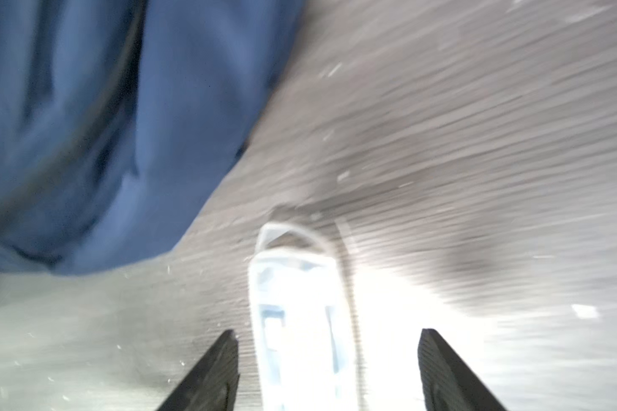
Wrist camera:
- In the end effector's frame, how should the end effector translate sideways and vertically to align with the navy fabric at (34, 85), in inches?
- Move the gripper 3.9 inches to the left and 2.9 inches up.
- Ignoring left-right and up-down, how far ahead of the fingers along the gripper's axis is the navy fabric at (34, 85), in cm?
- About 3.3 centimetres, forward only.
